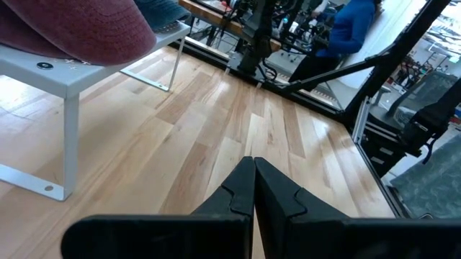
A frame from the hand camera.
The gripper is lined up with the hat located at [98, 29] once it moves 5 inches left and 3 inches up.
Distance from the fingertips to the maroon cap located at [19, 37]: 8 inches.
Relative to the jaws, the side-to-side position of the stand located at [60, 76] is 5 inches left.
In the pointing direction, the distance still to close between the jaws and the hat located at [98, 29] is 4 inches.
The gripper's remaining advance to be level with the stand located at [60, 76] is 3 inches.
